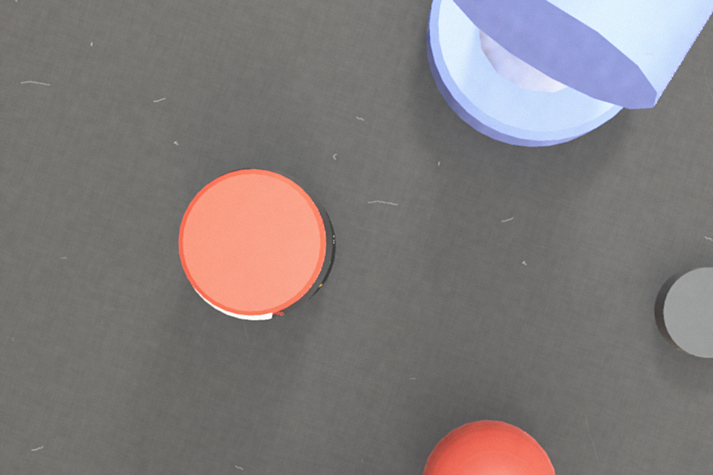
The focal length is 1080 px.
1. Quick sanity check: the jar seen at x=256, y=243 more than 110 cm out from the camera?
no
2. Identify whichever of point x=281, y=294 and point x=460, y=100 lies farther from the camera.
point x=460, y=100
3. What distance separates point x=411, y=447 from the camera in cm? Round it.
55 cm
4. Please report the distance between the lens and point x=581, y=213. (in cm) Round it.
55 cm
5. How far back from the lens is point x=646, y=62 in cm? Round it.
34 cm
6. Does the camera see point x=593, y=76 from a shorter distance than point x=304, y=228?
yes
